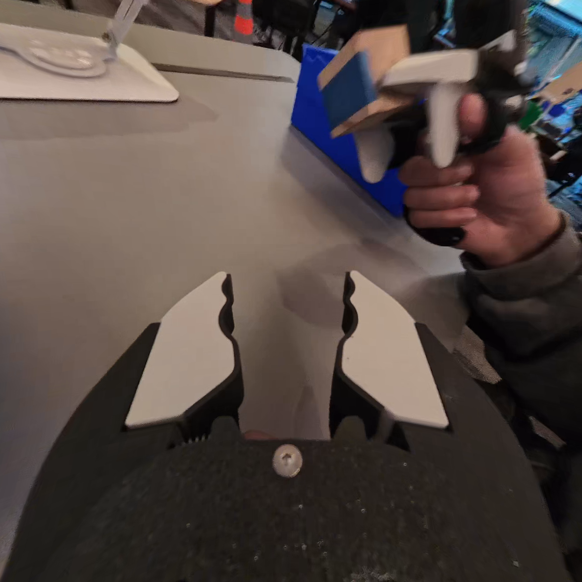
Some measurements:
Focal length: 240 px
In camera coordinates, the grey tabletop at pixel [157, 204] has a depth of 24 cm.
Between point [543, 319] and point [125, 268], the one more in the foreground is point [125, 268].
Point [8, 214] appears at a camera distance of 18 cm.
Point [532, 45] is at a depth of 390 cm.
